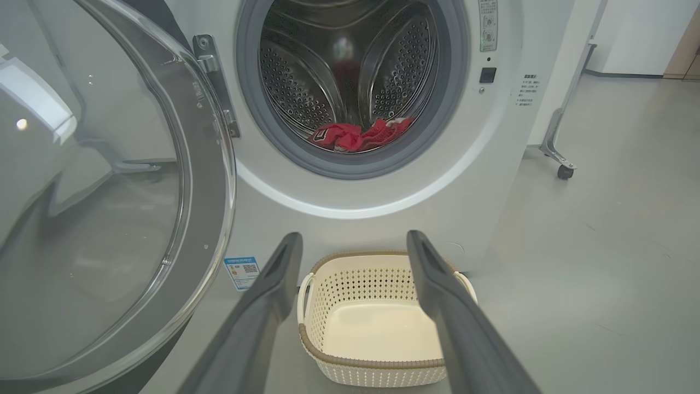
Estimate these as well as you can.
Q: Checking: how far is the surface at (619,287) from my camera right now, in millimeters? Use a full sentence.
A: The surface at (619,287) appears at a camera distance of 579 mm.
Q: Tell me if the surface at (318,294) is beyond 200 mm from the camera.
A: yes
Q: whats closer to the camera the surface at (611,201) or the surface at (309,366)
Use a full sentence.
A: In the comparison between the surface at (611,201) and the surface at (309,366), the closer to the camera is the surface at (309,366).
